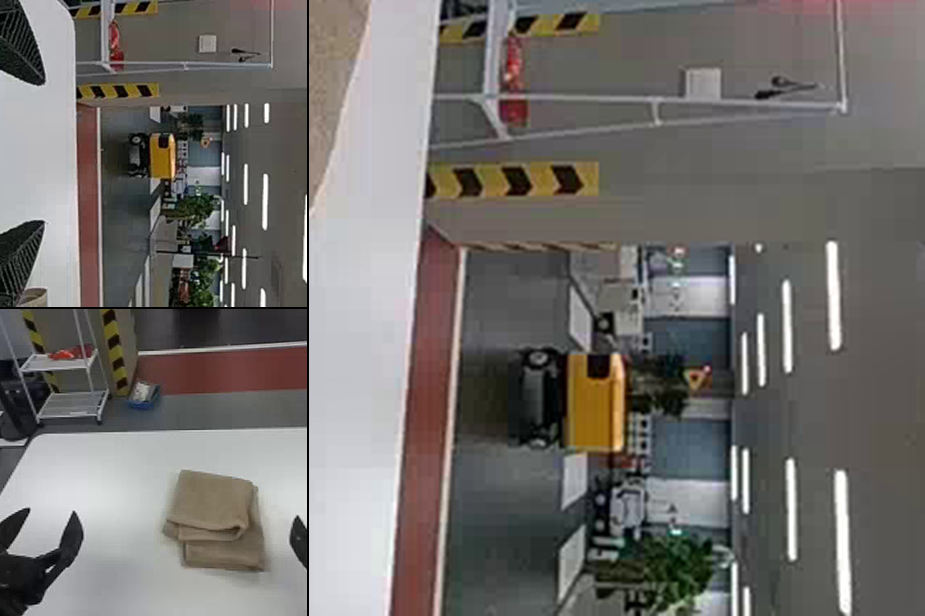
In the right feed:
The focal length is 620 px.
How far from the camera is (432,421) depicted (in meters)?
2.74

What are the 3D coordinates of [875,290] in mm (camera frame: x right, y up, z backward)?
(2052, 138, -5304)

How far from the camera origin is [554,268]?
570.9 cm

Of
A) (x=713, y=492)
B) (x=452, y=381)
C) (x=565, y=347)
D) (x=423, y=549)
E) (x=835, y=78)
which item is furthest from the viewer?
(x=713, y=492)

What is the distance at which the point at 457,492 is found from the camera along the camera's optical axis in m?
3.08

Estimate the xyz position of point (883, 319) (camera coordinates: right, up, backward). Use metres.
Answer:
(2.034, -0.088, -5.097)

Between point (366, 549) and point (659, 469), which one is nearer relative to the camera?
point (366, 549)

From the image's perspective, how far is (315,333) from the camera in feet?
1.34

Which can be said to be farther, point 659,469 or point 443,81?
point 659,469

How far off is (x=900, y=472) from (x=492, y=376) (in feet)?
9.94

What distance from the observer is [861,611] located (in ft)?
17.97

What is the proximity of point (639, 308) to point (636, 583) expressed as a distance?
12.656ft

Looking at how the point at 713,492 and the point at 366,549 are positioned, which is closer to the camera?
the point at 366,549

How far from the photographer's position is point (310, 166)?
32.4 centimetres

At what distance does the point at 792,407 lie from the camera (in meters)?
8.28

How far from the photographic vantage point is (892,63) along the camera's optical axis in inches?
87.10

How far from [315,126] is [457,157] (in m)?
2.06

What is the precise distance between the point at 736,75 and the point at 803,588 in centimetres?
689.4

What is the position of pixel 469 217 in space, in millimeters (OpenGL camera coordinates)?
(-628, 385, -2553)

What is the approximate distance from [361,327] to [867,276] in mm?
5550

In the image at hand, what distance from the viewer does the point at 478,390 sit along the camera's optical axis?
135.99 inches

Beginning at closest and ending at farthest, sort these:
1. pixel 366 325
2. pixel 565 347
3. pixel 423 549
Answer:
pixel 366 325, pixel 423 549, pixel 565 347

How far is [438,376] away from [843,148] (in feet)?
6.23
